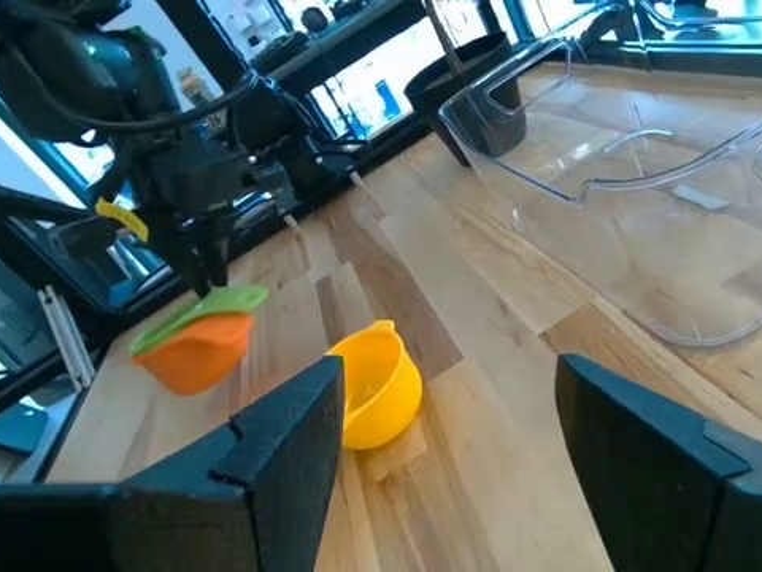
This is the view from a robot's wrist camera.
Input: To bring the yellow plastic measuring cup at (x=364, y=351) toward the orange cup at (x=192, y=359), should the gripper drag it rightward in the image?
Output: no
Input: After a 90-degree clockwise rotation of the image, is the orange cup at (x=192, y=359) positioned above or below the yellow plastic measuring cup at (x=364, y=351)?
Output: above
